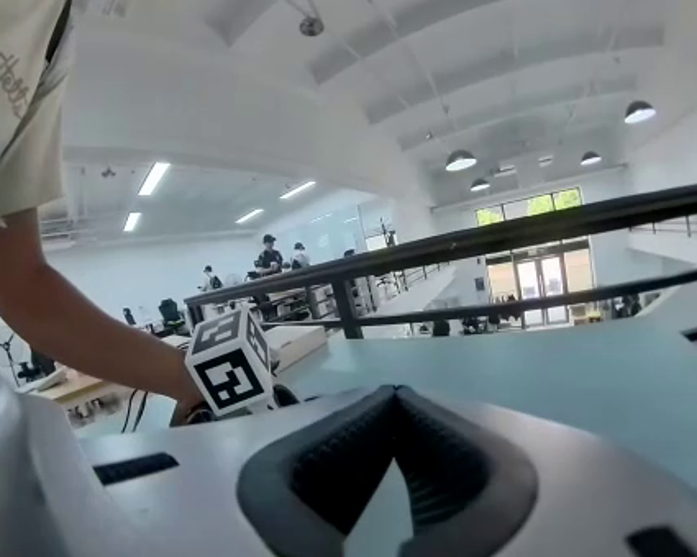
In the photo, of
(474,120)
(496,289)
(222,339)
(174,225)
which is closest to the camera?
(222,339)

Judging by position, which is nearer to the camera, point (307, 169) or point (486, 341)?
point (486, 341)

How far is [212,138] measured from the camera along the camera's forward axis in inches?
81.51

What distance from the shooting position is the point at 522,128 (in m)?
4.264

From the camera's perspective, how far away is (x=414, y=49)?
8.614 ft

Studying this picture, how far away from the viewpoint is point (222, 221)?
19.131 feet

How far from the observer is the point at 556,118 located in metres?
3.699

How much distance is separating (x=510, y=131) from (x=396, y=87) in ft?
10.223

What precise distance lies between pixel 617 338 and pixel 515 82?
5146 millimetres

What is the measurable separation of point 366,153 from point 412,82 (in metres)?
1.486

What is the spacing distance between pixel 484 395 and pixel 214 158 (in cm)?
263.5

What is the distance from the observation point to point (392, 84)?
3.424m

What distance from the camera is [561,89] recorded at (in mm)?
2946

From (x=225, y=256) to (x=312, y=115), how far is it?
446.2 centimetres

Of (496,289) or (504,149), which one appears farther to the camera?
(496,289)

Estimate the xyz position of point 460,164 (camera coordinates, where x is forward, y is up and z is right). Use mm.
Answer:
(3458, 1842, 1737)

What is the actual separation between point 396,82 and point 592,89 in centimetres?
396.8

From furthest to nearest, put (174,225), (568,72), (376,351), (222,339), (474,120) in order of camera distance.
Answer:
(174,225) > (474,120) > (568,72) > (376,351) > (222,339)

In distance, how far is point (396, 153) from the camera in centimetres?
517.3

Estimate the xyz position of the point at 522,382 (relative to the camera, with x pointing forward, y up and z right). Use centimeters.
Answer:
(32.6, -17.6, 27.7)

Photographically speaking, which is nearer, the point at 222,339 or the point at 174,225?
the point at 222,339

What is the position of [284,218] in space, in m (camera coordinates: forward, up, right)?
(6.191, 1.496, -1.638)

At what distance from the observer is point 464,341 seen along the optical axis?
21.93 inches
